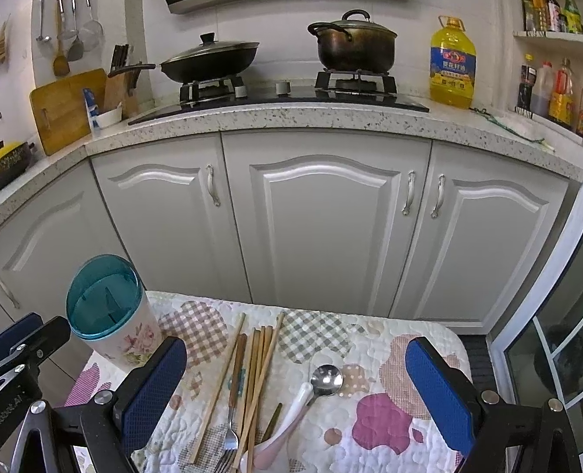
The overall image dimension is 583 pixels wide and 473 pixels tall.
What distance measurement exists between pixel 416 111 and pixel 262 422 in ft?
1.97

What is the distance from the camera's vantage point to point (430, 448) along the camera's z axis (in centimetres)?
20.8

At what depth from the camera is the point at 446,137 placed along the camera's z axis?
0.44 m

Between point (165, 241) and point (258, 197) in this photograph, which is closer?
point (258, 197)

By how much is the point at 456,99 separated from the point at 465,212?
49.3 cm

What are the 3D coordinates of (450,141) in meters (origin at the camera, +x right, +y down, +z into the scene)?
(0.320, -0.202, 0.457)

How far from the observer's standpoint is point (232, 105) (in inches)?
21.87

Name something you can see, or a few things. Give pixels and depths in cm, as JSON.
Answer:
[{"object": "wok", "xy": [211, 61], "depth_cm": 62.8}, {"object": "steel spoon", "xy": [327, 380], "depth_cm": 29.7}, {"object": "yellow oil bottle", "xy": [452, 63], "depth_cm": 64.0}, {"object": "pot", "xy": [355, 46], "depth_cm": 54.7}, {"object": "quilted cloth", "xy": [377, 435], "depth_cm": 23.6}, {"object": "teal-topped utensil holder", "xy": [108, 313], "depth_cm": 30.7}]

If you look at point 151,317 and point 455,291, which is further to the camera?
point 455,291

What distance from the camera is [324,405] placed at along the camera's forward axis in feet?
0.91

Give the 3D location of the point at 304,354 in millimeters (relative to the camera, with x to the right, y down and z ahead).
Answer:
(18, 159, 338)

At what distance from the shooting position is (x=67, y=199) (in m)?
0.55

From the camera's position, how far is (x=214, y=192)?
624mm

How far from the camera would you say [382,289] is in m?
0.73

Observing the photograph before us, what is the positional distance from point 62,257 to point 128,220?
24.9 cm

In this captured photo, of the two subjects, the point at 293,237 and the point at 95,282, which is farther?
the point at 293,237

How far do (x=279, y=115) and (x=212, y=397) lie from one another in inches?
18.96

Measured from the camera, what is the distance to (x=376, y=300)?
76.6 cm
